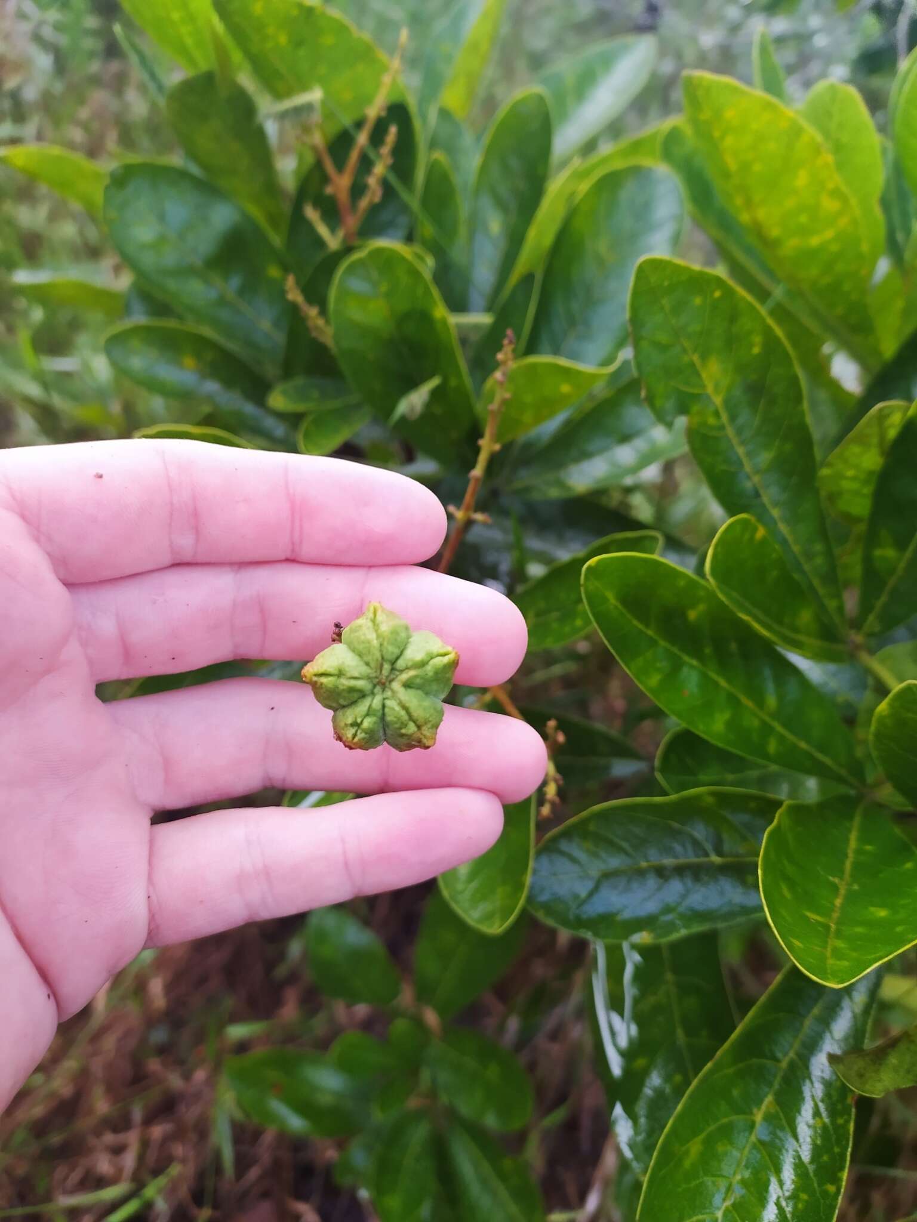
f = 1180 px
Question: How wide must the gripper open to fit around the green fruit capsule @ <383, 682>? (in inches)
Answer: ~1.0 in.

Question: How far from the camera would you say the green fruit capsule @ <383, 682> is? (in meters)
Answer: ~0.237 m.

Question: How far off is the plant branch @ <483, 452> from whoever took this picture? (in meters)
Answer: ~0.244 m.

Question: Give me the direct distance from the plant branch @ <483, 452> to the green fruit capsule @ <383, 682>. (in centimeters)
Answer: ~5.2 cm.

